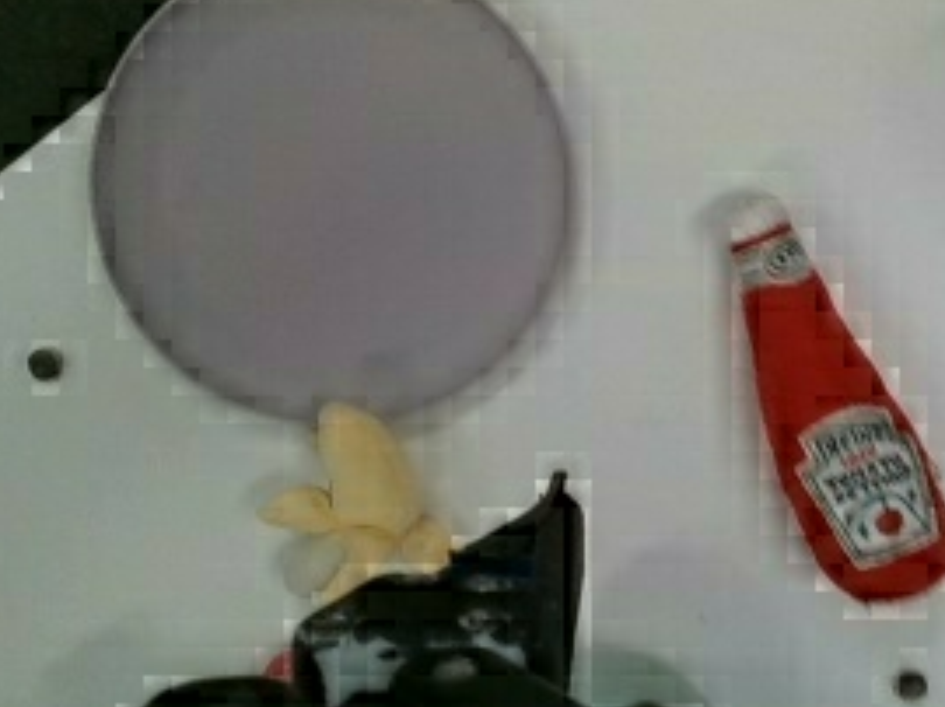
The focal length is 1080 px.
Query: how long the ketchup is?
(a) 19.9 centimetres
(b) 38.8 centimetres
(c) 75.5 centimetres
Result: a
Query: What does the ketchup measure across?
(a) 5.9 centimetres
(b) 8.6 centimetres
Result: a
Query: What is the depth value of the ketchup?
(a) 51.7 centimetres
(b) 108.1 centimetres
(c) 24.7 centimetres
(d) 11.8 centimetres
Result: a
